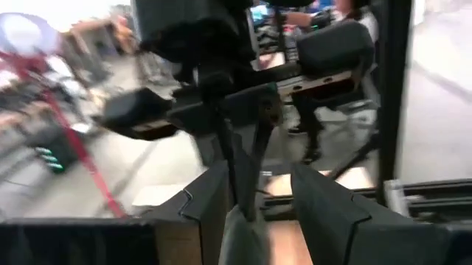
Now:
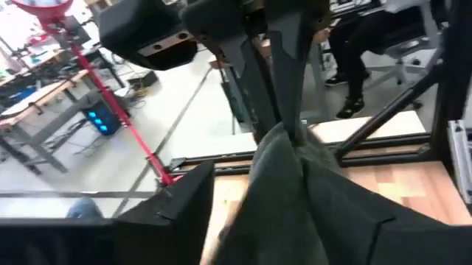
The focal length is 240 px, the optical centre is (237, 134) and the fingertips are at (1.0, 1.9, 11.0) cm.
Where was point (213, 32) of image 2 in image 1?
[192, 129]
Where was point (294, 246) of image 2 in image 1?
out of view
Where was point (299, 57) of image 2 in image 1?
[256, 149]
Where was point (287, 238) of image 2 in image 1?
out of view
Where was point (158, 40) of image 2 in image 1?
[149, 121]
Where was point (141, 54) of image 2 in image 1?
[134, 130]
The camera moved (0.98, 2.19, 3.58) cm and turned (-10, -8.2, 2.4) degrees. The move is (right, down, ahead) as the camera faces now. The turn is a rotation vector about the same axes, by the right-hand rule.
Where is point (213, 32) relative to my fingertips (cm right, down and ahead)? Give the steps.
Match in image 1: (192, 129)
Lens distortion: small
Without the rotation = (192, 129) rotated by (10, 8.2, -2.4) degrees = (225, 88)
Disparity in y = 88 − 32 = 56 px
Pixels from centre = 88 − 134 = -46 px
Depth = (focal length × move down − pixels from centre × move ahead) ÷ disparity = (240 × 2.19 − (-46) × 3.58) ÷ 56 = (525.6 − (-164.68)) ÷ 56 = 690.28 ÷ 56 = 12.3 cm
Right of the camera = (x − centre x) × depth ÷ focal length = (213 − 237) × 12.3 ÷ 240 = -1.2 cm
Down from the camera = (y − centre y) × depth ÷ focal length = (32 − 134) × 12.3 ÷ 240 = -5.2 cm
Offset = (right, down, depth) − fingertips = (-1.2, -5.2, 12.3) − (1.0, 1.9, 11.0) = (-2.2, -7.1, 1.3) cm
Between the fingers? no
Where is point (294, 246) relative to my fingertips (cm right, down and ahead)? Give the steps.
Match in image 1: out of view, so can't triangulate
Estimated depth ≈ 10.3 cm
Right of the camera = (x − centre x) × depth ÷ focal length = (294 − 237) × 10.3 ÷ 240 = 2.4 cm
Down from the camera = (y − centre y) × depth ÷ focal length = (246 − 134) × 10.3 ÷ 240 = 4.8 cm
Offset = (right, down, depth) − fingertips = (2.4, 4.8, 10.3) − (1.0, 1.9, 11.0) = (1.4, 2.9, -0.7) cm
Between the fingers? no
